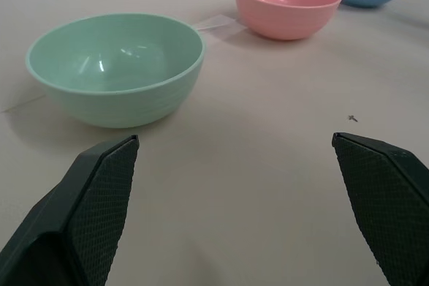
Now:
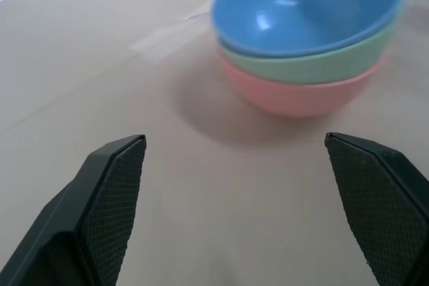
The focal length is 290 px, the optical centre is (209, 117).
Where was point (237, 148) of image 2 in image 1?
[241, 176]
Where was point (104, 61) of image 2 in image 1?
hidden
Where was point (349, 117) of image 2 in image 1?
hidden
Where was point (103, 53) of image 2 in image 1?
hidden
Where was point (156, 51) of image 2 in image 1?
hidden
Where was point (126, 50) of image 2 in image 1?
hidden
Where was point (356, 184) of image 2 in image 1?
on the gripper
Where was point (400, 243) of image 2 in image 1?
on the gripper
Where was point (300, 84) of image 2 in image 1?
moved
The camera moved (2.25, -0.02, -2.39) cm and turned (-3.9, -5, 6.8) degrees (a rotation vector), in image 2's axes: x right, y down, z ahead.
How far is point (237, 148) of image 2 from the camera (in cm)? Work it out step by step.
Match in image 1: (241, 176)
Lens distortion: small
With the camera's turn undone = (241, 176) rotated by (3.9, 5, -6.8) degrees = (272, 151)
Shift in x = 272 − 237 = 35 px
Pixels from centre = 272 − 209 = 63 px
Depth = (focal length × move right − pixels from centre × move ahead) ÷ shift = (290 × 2.25 − 63 × (-2.39)) ÷ 35 = (652.5 − (-150.57)) ÷ 35 = 803.07 ÷ 35 = 22.9 cm
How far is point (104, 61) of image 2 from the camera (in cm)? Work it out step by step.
Match in image 1: hidden, so can't triangulate
Depth ≈ 36.5 cm
